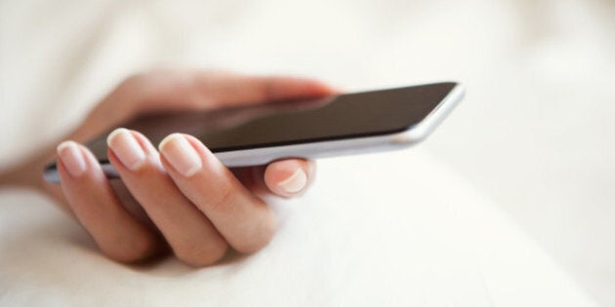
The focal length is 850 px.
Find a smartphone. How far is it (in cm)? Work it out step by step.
Location: (299, 126)
Opposite edges: (47, 167), (460, 99)
Size in the image = √((460 - 47)² + (167 - 99)²) = 419 px
True size ≈ 12.5 cm
Depth = focal length · true size / size in the image = 850 · 12.5 / 419 = 25.4 cm
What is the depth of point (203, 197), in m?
0.26
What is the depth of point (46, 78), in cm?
35.1
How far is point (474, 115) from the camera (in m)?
0.37
